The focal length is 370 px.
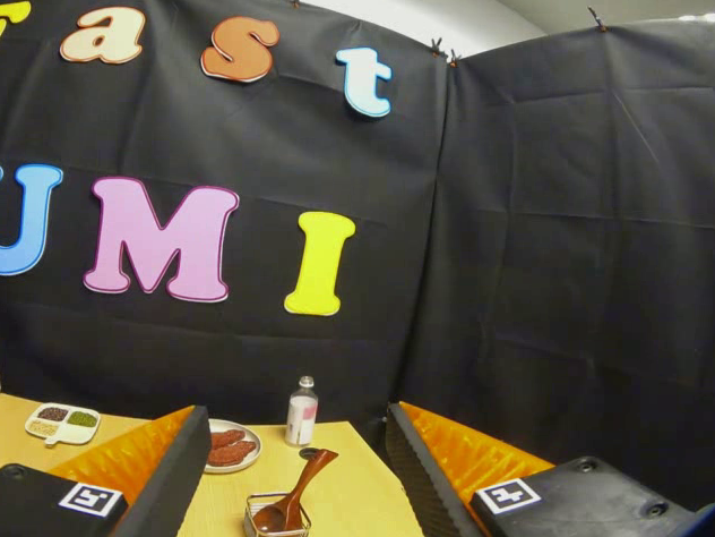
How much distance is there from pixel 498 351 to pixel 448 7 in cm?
162.3

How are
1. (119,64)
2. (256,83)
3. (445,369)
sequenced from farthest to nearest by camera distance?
(445,369)
(256,83)
(119,64)

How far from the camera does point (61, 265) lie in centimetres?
63.4

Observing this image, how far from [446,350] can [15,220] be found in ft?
4.080

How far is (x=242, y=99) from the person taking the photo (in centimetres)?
80.3

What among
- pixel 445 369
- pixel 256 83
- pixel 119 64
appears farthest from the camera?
pixel 445 369

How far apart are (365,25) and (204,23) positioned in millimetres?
565

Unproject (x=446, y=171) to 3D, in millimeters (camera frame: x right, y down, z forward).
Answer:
(304, -356, 1136)

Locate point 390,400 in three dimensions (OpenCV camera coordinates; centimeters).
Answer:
(12.7, 50.7, 115.2)

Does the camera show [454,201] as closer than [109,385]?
No

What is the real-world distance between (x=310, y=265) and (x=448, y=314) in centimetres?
45.6

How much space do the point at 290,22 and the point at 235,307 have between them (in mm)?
968

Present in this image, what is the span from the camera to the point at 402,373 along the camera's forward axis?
1146mm

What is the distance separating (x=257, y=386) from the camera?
91.7cm

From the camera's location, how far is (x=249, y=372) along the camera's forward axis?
0.901 m

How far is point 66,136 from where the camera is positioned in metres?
0.583

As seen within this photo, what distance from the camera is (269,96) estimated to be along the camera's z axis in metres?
0.838

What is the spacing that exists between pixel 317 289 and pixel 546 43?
1.184 metres

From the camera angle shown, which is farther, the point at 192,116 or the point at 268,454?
the point at 192,116

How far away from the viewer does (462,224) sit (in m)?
1.073

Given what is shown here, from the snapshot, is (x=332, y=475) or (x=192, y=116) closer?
(x=332, y=475)

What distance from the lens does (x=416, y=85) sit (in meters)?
1.090

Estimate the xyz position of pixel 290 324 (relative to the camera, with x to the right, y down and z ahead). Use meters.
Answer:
(-0.176, 0.172, 0.942)
